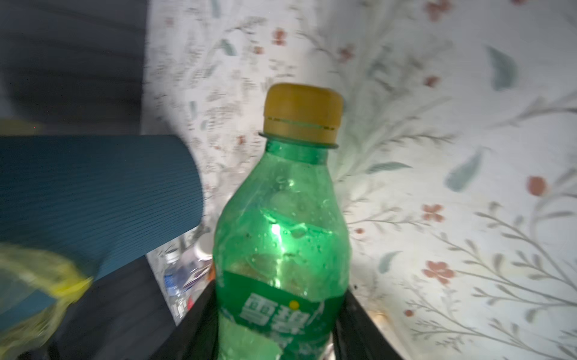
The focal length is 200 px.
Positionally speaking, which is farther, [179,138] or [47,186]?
[179,138]

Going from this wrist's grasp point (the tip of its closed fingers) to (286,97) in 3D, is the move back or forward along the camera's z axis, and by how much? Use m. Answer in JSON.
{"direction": "back", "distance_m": 0.025}

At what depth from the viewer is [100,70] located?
0.44 metres

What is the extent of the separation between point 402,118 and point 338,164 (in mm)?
66

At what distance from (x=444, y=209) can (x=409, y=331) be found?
0.384 feet

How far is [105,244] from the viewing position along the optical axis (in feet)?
0.91

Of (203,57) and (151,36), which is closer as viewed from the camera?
(203,57)

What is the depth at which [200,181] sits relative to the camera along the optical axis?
0.39 metres

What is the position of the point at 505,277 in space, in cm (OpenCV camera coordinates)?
(15.4, 6.5, 13.7)

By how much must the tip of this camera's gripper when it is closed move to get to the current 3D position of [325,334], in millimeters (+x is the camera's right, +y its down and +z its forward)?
(19, 6, -19)

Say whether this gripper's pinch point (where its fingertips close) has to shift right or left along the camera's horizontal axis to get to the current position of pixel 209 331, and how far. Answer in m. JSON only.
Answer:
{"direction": "left", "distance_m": 0.026}

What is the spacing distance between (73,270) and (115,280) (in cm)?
69.9

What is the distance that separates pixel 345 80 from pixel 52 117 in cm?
61.5

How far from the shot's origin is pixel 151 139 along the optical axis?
1.250 ft

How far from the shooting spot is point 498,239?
13.5 cm

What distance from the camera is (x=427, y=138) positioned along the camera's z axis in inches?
5.88

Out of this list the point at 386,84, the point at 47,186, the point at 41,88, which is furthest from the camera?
the point at 41,88

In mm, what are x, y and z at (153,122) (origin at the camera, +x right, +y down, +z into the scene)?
(-307, -122, 496)

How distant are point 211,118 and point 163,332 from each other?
0.82 meters

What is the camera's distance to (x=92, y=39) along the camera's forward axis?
0.40 meters

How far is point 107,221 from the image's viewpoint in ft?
0.91

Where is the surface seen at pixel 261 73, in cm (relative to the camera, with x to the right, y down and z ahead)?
(-2.0, -11.4, 24.2)

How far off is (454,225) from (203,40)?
36.2 cm

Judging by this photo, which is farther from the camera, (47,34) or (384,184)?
(47,34)

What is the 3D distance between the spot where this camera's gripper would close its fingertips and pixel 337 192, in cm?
13.3

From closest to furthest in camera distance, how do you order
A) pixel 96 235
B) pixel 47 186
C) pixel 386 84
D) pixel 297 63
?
pixel 386 84 < pixel 297 63 < pixel 47 186 < pixel 96 235

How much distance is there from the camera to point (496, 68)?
0.12 m
